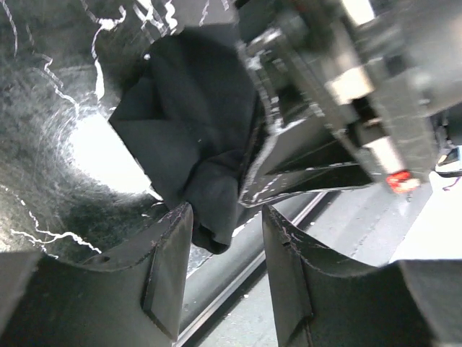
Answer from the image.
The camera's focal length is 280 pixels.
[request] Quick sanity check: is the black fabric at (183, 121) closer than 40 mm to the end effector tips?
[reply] no
